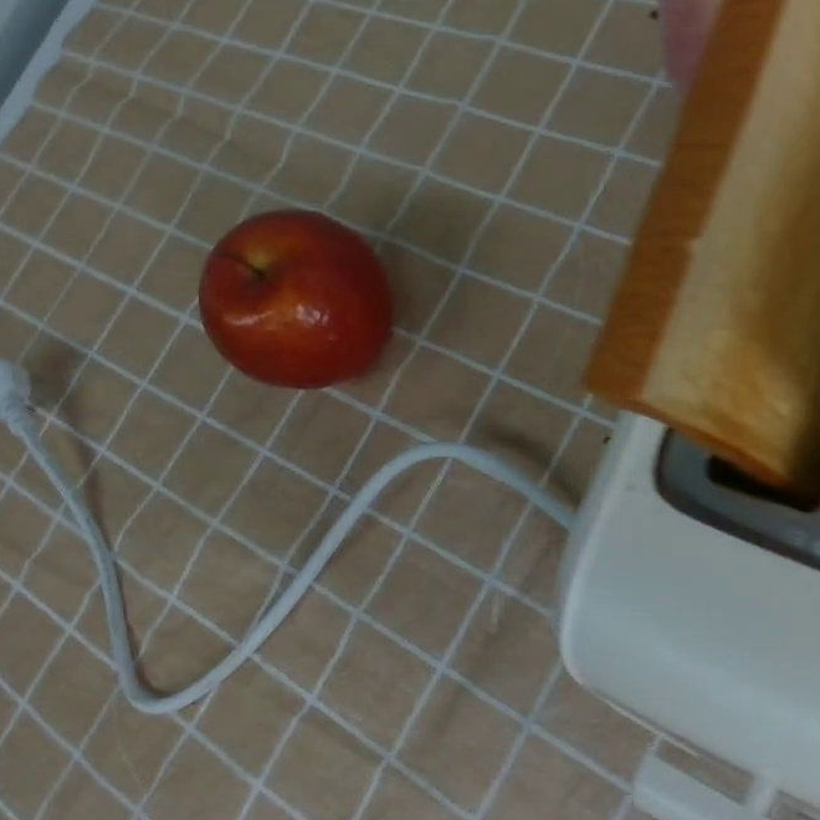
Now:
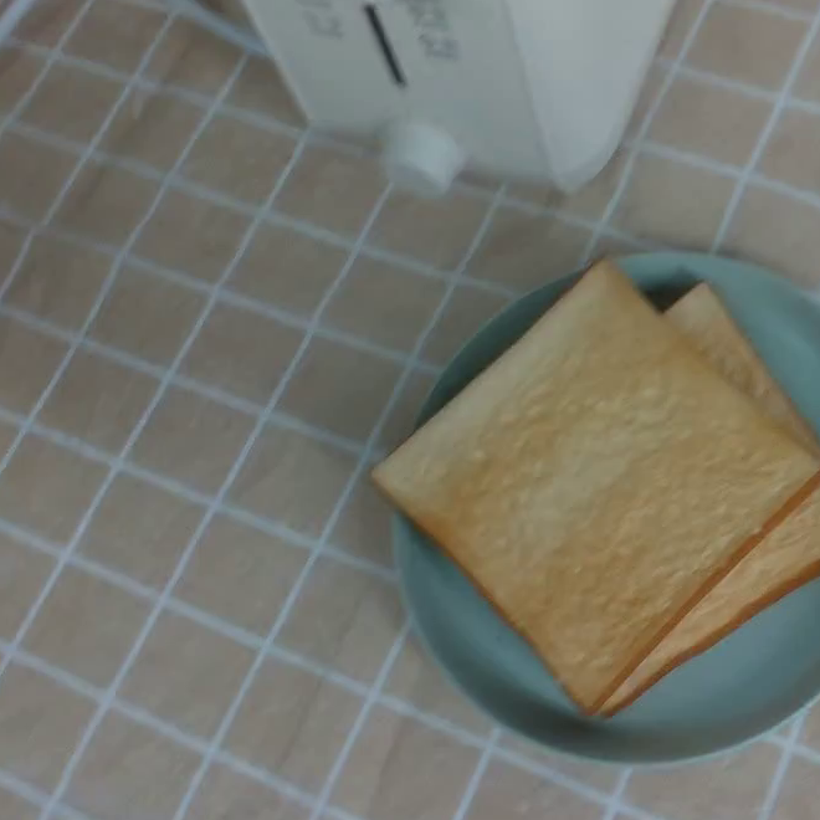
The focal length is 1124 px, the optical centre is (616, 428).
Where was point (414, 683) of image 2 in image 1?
out of view
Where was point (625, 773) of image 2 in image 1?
out of view
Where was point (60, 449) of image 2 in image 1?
out of view
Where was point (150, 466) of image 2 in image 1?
out of view
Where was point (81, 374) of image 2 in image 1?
out of view
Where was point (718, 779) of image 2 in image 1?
out of view
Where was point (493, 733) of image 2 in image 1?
out of view
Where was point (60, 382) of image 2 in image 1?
out of view
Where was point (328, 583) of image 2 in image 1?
out of view
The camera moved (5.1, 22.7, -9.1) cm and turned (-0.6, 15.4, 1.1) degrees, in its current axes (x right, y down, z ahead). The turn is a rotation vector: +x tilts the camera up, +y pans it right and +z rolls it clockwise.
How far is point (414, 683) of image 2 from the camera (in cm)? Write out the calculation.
Same point in image 1: out of view, so can't triangulate
Estimated depth ≈ 41.2 cm
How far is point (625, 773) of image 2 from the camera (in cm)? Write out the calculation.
Same point in image 1: out of view, so can't triangulate
Estimated depth ≈ 38.8 cm
